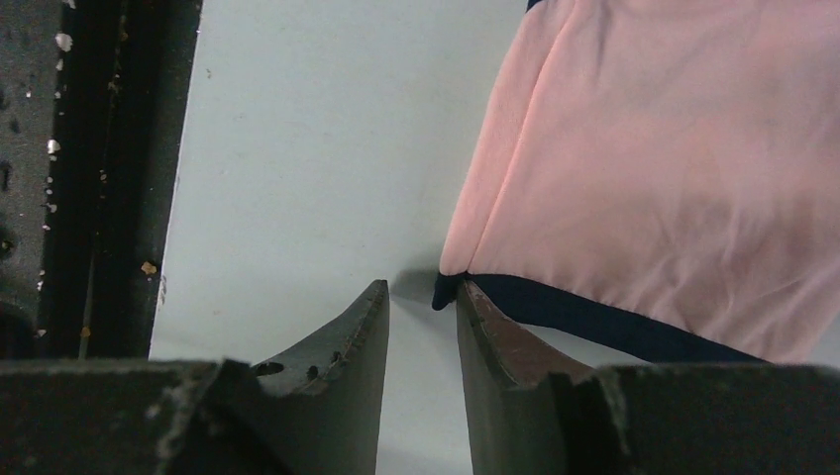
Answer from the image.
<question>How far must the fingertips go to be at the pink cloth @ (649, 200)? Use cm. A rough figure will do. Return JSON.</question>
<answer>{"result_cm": 9}</answer>
